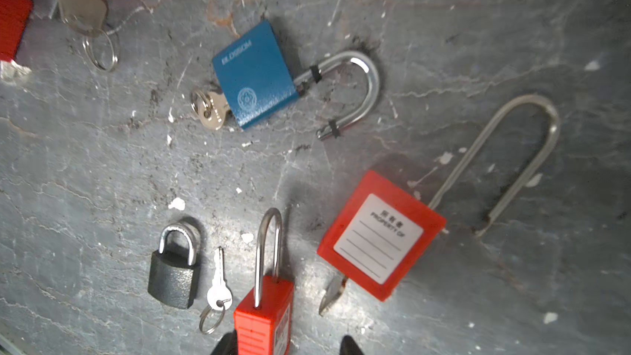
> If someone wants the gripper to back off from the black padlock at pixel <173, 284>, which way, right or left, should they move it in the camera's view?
Right
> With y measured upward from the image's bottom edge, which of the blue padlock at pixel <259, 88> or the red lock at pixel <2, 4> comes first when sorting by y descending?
The red lock
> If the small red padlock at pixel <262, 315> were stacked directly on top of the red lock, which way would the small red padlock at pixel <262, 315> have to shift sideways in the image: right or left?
Left
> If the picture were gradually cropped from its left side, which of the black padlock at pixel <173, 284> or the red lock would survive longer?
The black padlock
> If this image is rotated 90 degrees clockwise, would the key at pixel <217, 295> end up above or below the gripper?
Above
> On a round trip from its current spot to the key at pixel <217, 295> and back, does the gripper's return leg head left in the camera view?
No
